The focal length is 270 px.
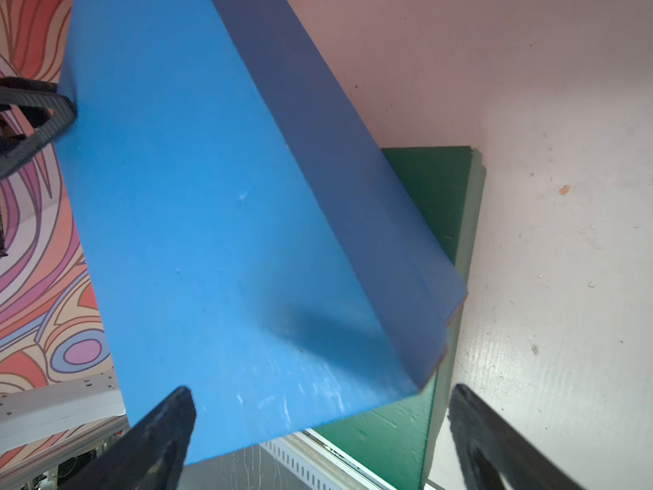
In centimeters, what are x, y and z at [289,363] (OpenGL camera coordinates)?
(-1.5, -4.6, -11.4)

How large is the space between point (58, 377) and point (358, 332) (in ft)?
2.873

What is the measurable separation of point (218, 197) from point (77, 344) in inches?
31.39

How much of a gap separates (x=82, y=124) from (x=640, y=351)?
19.05 inches

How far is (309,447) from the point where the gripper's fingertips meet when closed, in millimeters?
409

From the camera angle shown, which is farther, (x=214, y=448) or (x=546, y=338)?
(x=546, y=338)

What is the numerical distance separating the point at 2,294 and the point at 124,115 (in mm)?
668

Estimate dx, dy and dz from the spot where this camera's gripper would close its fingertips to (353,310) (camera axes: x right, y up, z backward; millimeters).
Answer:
(9, 29, -1)

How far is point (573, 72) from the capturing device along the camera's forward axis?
0.741ft

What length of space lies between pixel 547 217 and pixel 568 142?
0.059 meters

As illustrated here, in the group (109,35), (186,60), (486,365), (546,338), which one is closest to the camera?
(186,60)

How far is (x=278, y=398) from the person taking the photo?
4.68 inches

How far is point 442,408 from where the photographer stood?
250 millimetres

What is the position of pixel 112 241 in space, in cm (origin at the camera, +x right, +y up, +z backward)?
(-16.7, 0.3, -21.2)

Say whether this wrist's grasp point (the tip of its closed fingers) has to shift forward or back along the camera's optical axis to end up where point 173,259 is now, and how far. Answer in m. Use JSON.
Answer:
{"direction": "forward", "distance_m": 0.064}

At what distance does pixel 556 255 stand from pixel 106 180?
374mm

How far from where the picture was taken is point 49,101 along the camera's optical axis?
0.731 feet

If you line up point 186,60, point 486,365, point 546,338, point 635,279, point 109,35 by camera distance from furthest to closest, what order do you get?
1. point 486,365
2. point 546,338
3. point 635,279
4. point 109,35
5. point 186,60

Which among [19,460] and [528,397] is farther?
[19,460]

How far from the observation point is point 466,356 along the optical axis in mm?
290

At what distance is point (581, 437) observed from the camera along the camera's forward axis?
9.51 inches

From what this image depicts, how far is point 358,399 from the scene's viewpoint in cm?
9.6

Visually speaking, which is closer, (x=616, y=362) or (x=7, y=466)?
(x=616, y=362)

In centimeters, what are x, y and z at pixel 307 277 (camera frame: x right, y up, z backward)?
(-0.7, -1.2, -10.6)

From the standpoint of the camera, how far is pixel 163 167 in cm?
15.7

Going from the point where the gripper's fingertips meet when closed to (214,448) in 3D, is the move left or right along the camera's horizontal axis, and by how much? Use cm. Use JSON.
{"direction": "left", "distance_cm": 6.1}

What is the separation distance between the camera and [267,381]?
0.401 ft
